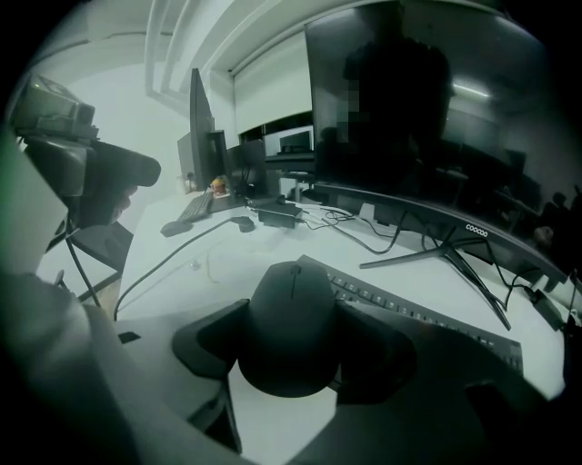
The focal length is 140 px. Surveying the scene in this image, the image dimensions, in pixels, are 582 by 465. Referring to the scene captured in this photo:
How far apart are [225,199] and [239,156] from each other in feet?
0.771

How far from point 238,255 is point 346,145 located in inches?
11.42

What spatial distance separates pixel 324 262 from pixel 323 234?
95 millimetres

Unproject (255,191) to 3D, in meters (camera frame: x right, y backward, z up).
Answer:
(-0.181, -0.656, 0.215)

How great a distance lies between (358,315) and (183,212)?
0.684 metres

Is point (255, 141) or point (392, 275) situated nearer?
point (392, 275)

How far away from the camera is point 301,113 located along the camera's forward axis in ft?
2.016

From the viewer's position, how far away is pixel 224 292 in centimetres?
19.2

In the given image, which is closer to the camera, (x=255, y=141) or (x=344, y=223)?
(x=344, y=223)

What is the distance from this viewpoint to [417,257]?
212mm

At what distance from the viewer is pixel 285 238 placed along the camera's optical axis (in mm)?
317

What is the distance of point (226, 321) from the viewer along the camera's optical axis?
78mm

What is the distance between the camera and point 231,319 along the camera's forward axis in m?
0.083

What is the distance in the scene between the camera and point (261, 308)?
0.095m

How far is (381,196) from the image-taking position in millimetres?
201

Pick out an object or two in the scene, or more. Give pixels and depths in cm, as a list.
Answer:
- black mouse [289,350]: 6.9 cm

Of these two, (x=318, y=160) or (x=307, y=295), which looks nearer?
(x=307, y=295)

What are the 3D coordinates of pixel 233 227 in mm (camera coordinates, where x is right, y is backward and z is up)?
(-169, -380, 19)
